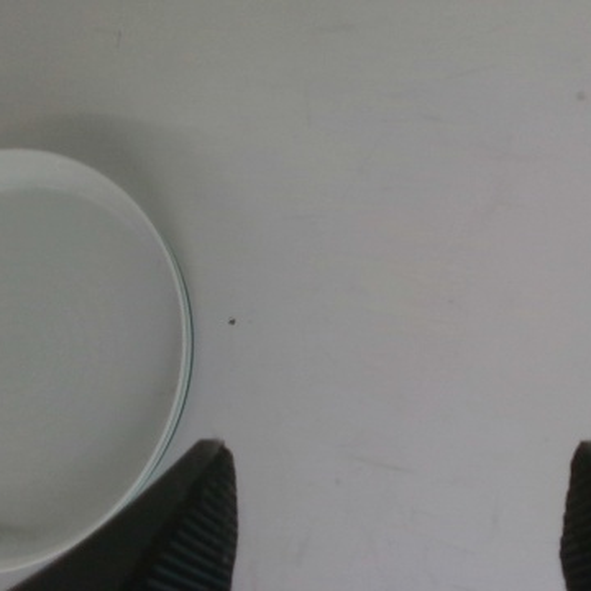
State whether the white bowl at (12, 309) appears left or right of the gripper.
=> left
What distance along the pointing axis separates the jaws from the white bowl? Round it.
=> approx. 25 centimetres
